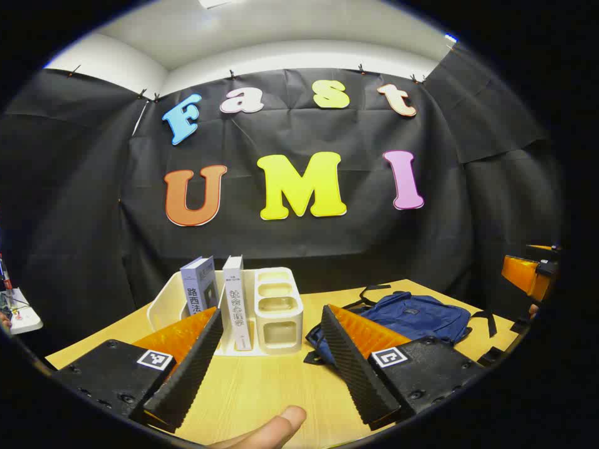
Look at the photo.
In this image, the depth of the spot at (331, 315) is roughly 12.8 centimetres.
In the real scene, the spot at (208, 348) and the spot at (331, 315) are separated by 8.8 centimetres, point to point.
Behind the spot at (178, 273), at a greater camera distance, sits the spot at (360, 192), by 30.6 centimetres.
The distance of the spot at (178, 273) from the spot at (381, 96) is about 122.5 centimetres.
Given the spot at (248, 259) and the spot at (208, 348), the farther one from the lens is the spot at (248, 259).
